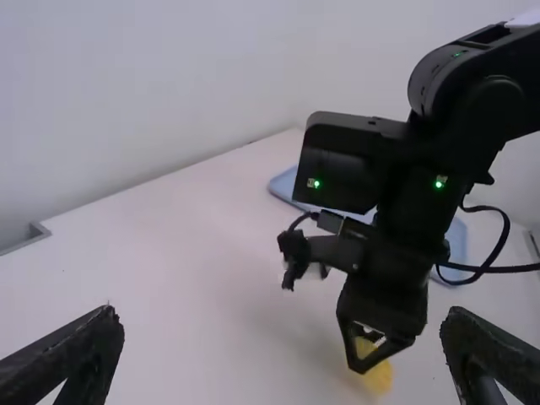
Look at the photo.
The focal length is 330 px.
Q: Please give distance of the surface at <84, 301> from the surface at <408, 233>. Measure in millimeters. No need to be exact.
A: The surface at <408, 233> lies at a distance from the surface at <84, 301> of about 318mm.
Q: I'm wondering how far the surface at <189, 340> is from the surface at <215, 288>. Measure in millimeters. No need to be exact.
A: The straight-line distance between the surface at <215, 288> and the surface at <189, 340> is 76mm.
Q: For the surface at <112, 40> and the surface at <189, 340>, which is farther from the camera?
A: Between the surface at <112, 40> and the surface at <189, 340>, the one lying at greater depth is the surface at <112, 40>.
Q: Which is closer: the surface at <203, 262>, the surface at <408, 233>?
A: Depth-wise, of the surface at <203, 262> and the surface at <408, 233>, the nearer is the surface at <408, 233>.
Q: If I'm looking through this camera, how far away is the surface at <215, 288> (millimeters)? No need to be exact.
A: The depth of the surface at <215, 288> is 395mm.
